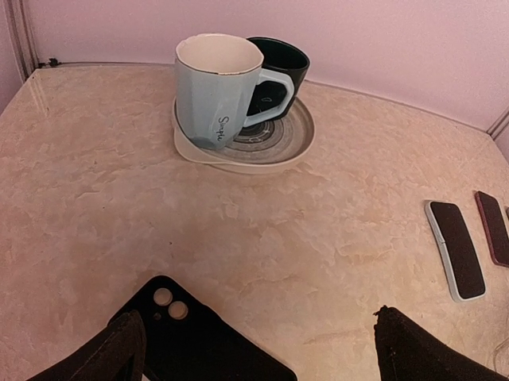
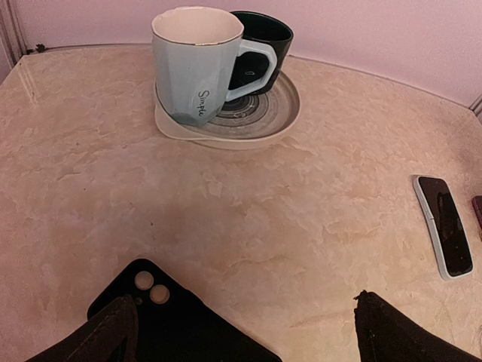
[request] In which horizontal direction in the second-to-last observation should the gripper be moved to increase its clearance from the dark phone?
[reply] left
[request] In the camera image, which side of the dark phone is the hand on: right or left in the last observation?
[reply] left
